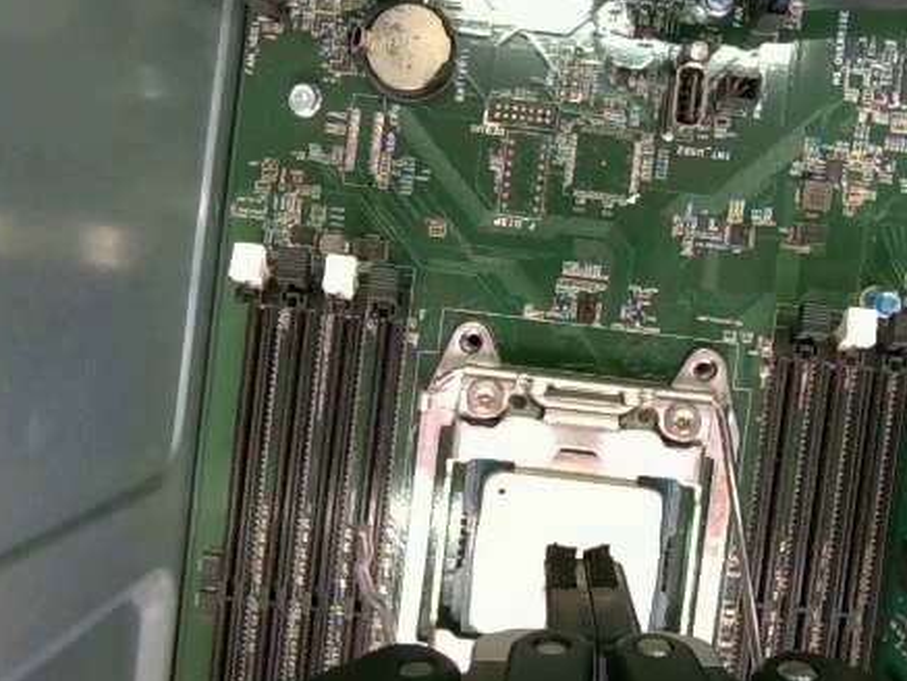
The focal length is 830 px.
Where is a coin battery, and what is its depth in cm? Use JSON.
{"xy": [409, 48], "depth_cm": 19.2}
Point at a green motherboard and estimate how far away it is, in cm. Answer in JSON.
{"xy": [586, 169], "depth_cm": 20.0}
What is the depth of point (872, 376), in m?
0.195
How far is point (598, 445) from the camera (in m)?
0.193
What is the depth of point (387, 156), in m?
0.199
